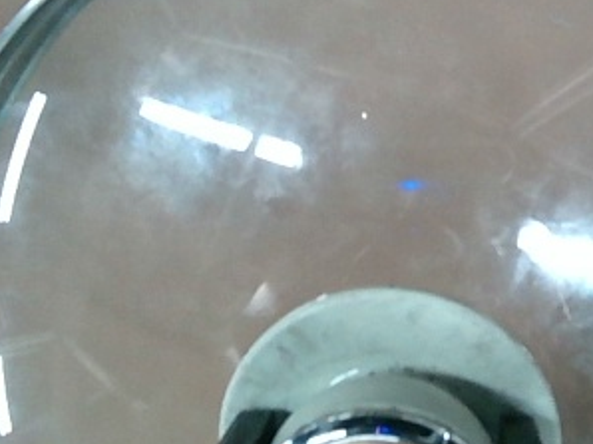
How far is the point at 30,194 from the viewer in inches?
8.13

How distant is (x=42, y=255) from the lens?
0.214 meters

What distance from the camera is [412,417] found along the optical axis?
0.128m

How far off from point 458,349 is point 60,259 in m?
0.117

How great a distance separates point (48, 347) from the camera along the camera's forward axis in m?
0.219

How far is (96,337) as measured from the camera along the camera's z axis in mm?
223

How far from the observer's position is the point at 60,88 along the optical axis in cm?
19.7

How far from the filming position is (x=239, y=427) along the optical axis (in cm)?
15.5

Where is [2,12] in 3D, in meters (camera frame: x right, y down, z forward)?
(-0.171, -0.124, 0.487)

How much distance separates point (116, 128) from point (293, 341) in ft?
0.280

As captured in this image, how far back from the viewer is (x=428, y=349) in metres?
0.145

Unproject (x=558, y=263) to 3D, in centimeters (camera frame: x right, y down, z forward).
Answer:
(10.1, 1.6, 28.8)

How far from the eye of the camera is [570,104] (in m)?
0.334

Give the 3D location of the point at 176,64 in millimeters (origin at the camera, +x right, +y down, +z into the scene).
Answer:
(-29, -39, 199)

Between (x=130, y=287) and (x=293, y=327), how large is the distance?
86mm
